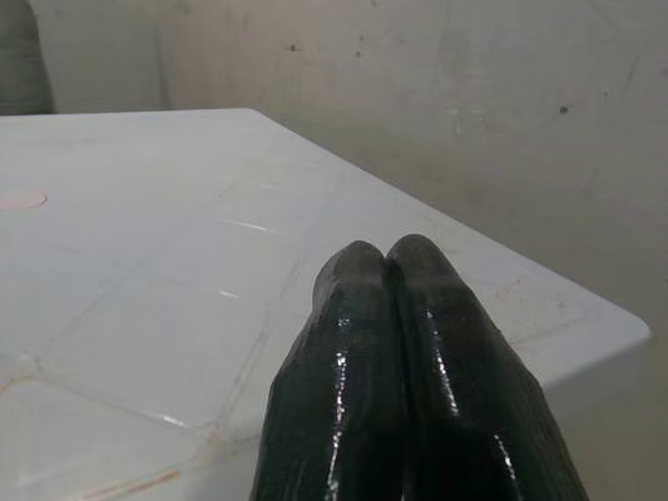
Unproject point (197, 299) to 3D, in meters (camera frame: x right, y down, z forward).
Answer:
(-0.093, 0.034, 0.348)

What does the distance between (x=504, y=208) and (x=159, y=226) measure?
38.4cm

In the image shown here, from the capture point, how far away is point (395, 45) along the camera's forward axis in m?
0.727

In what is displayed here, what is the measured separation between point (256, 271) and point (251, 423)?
0.506 feet

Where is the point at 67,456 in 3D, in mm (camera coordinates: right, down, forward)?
(-118, 91, 228)

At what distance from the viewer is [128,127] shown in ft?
2.764

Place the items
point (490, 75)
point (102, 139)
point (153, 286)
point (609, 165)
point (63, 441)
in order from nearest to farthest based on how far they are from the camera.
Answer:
point (63, 441) < point (153, 286) < point (609, 165) < point (490, 75) < point (102, 139)

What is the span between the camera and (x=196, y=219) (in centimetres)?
46.9

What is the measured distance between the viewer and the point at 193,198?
20.40 inches

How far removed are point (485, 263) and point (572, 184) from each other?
0.165 m

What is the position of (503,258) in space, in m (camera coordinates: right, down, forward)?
(0.146, 0.007, 0.438)

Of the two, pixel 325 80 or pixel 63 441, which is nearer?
pixel 63 441

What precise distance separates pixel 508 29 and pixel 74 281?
497 millimetres

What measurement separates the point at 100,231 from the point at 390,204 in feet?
0.925

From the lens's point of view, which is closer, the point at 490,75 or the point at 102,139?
the point at 490,75

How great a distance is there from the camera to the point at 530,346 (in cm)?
32.8

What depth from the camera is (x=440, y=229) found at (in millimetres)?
488

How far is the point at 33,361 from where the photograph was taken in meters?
0.281

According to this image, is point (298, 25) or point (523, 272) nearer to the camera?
point (523, 272)

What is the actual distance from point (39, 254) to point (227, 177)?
0.242 metres

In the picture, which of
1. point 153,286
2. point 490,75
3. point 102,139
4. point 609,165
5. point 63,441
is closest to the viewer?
point 63,441

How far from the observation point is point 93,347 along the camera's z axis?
296 mm

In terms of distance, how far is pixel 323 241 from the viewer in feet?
1.468
